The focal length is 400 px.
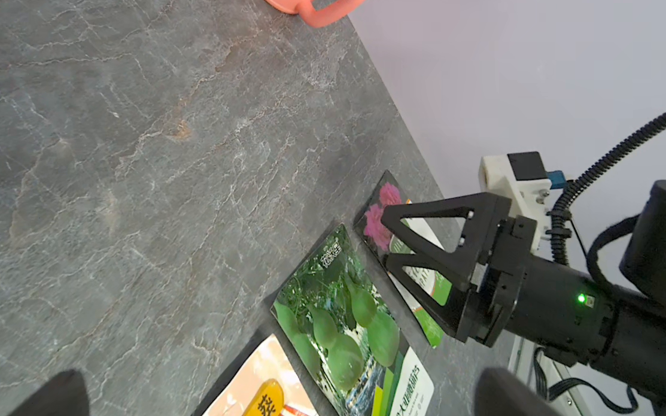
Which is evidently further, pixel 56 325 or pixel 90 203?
pixel 90 203

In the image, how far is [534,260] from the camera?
0.289m

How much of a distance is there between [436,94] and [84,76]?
440 mm

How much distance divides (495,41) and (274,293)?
1.282 ft

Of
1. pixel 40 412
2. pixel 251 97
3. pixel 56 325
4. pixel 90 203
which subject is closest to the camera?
pixel 40 412

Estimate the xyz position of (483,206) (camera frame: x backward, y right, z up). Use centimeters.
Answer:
(-28.2, 9.5, 0.3)

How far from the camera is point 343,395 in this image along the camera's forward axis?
331mm

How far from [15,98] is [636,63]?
559mm

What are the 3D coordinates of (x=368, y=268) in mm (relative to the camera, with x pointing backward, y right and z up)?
(-396, 30, -51)

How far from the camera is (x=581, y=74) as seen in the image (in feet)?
1.575

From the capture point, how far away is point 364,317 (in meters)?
0.372

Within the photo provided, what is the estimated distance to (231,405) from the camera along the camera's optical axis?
256 mm

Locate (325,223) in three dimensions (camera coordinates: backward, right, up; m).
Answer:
(-0.366, -0.009, -0.012)

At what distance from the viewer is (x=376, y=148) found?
1.515 ft

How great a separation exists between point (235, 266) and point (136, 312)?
7.5 centimetres

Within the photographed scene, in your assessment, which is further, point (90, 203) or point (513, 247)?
point (513, 247)

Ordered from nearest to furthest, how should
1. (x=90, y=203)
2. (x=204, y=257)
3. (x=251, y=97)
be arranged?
(x=90, y=203) < (x=204, y=257) < (x=251, y=97)

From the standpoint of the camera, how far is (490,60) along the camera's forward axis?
1.673 feet

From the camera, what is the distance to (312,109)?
1.297ft

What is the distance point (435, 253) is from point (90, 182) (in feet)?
0.726

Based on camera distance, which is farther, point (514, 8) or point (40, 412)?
point (514, 8)

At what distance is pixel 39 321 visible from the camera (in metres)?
0.191

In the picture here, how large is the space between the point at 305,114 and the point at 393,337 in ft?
0.688
